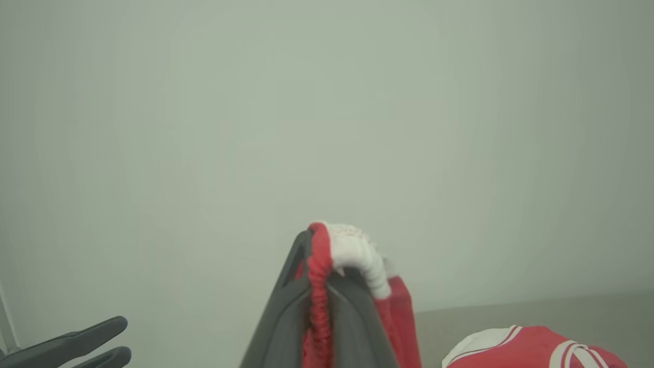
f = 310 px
camera to the spot at pixel (x=500, y=158) distance pls
Measure in cm. No need to be exact. Reply in plain English. -> Roughly 69 cm.
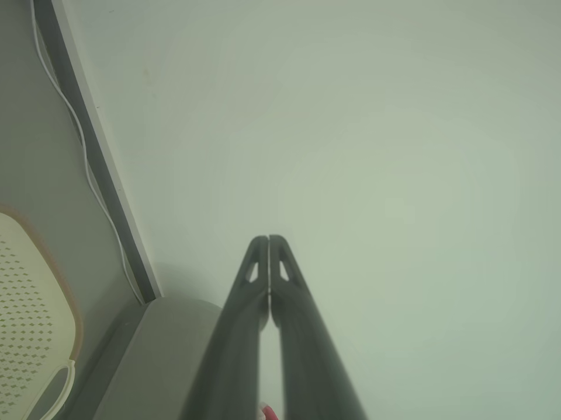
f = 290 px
camera to the spot at pixel (x=475, y=92) distance pls
Measure in cm. No need to be exact. Reply in plain English. -> Roughly 58 cm.
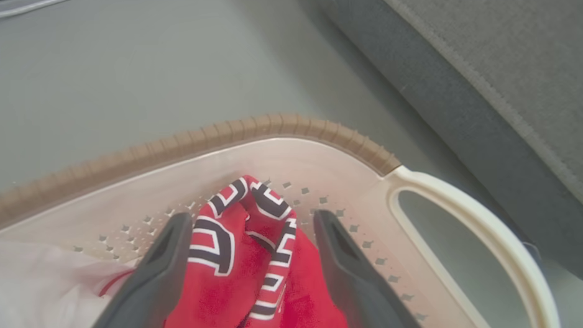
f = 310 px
camera to the spot at pixel (x=47, y=161) distance pls
Measure in cm. No need to be exact. Reply in plain English. -> Roughly 26 cm.
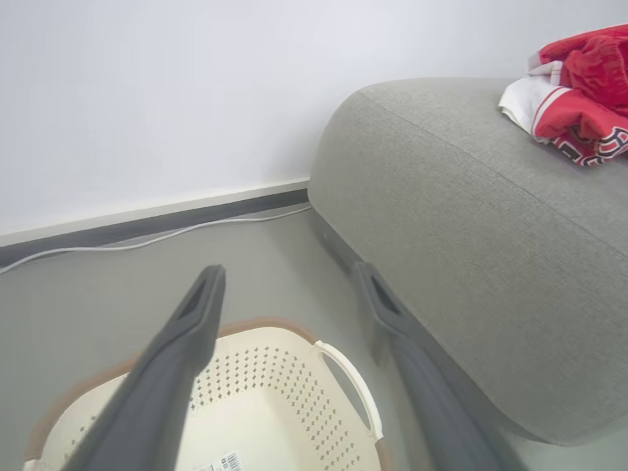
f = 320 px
camera to the spot at pixel (x=379, y=231) distance pls
Measure in cm. No need to be exact. Reply in plain English. -> Roughly 49 cm.
